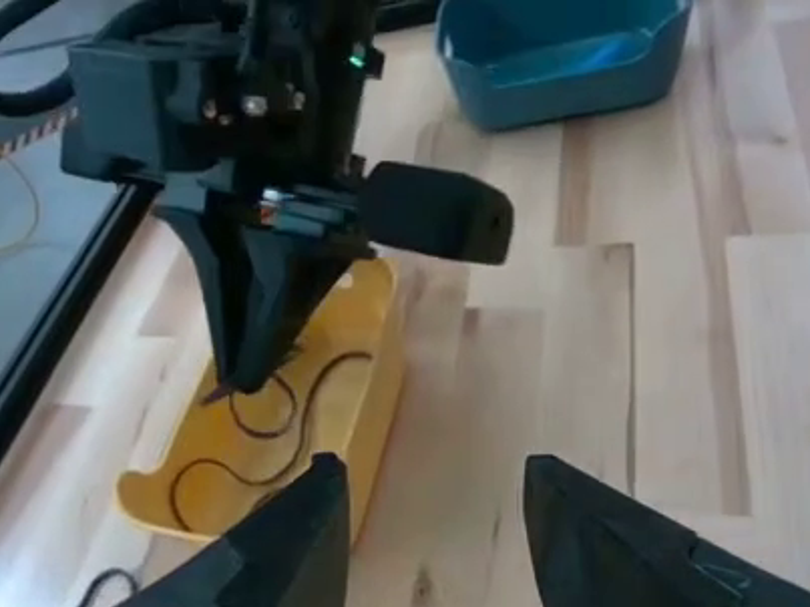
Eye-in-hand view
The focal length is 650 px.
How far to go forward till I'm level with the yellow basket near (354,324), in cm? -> 24.8 centimetres
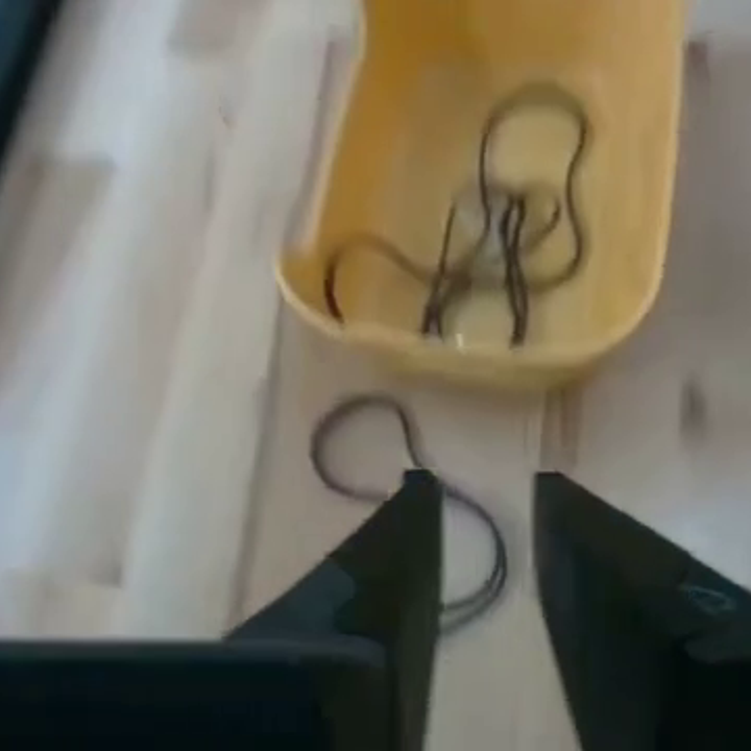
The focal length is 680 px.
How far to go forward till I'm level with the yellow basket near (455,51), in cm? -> 19.3 centimetres
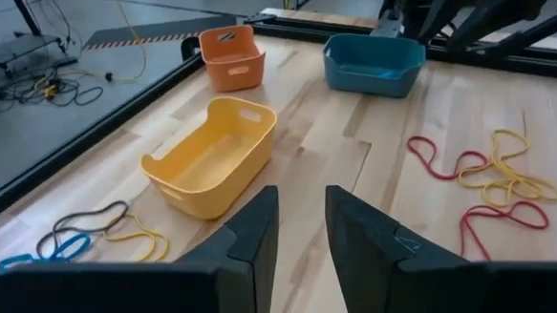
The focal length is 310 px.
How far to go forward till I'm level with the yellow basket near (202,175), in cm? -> 25.0 centimetres
